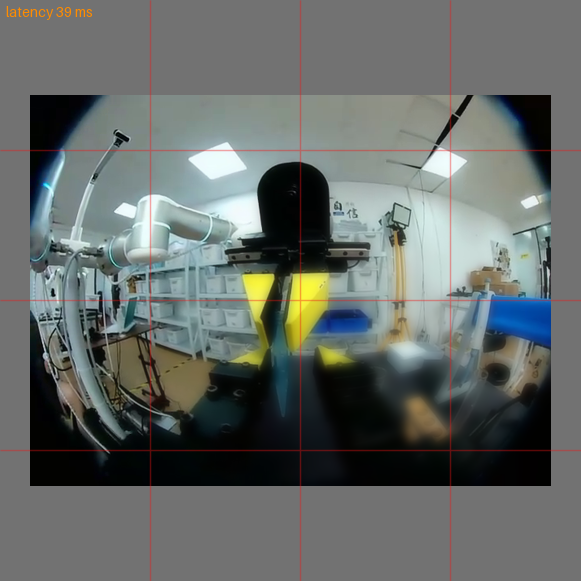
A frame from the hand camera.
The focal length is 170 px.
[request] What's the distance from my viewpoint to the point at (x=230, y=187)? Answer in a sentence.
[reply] The z-distance from the camera to the point at (x=230, y=187) is 2.35 m.
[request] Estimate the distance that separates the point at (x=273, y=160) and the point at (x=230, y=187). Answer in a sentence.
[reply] Measured in 3D, the distance from the point at (x=273, y=160) to the point at (x=230, y=187) is 0.94 m.
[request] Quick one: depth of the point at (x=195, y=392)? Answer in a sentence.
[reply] The distance from the camera to the point at (x=195, y=392) comes out to 1.26 m.
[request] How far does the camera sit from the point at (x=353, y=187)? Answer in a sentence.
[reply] In camera coordinates, the point at (x=353, y=187) has a depth of 2.23 m.
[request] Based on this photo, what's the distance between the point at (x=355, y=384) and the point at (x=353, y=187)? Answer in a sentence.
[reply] The vector from the point at (x=355, y=384) to the point at (x=353, y=187) has a length of 2.80 m.
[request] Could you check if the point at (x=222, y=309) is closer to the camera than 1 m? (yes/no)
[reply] No
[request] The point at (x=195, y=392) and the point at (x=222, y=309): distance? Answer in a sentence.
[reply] In the real scene, the point at (x=195, y=392) and the point at (x=222, y=309) are separated by 1.11 m, point to point.
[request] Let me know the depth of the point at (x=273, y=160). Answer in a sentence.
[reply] The distance between the lens and the point at (x=273, y=160) is 1.81 m.
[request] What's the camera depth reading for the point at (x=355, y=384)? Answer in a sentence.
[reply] Relative to the camera, the point at (x=355, y=384) sits at a depth of 0.07 m.
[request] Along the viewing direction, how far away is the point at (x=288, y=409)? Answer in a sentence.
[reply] The scene depth at the point at (x=288, y=409) is 0.34 m.
